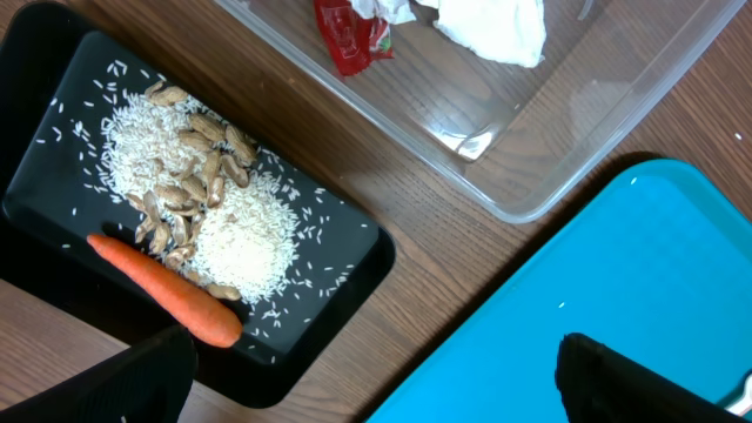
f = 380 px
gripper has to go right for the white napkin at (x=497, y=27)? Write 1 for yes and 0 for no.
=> 1
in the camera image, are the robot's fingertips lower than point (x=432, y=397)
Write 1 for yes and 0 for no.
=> 0.
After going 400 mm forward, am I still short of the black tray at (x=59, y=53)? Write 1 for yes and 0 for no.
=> 0
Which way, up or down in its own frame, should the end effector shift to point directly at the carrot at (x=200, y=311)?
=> To aim directly at the carrot at (x=200, y=311), the end effector must shift, in its own frame, down.
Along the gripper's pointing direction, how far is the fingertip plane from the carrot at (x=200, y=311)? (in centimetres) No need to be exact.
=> 16 cm more.
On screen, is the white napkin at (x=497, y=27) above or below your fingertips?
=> The white napkin at (x=497, y=27) appears above the fingertips in the picture.
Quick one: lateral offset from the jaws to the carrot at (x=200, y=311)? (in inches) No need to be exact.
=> 5 in left.
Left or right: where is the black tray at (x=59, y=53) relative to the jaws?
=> I'd say left.
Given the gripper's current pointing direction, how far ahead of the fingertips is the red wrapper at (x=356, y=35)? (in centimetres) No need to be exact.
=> Approx. 18 cm.
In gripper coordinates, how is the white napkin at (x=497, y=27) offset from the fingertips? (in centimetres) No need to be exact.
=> Shift 8 cm right, 7 cm up and 21 cm forward.
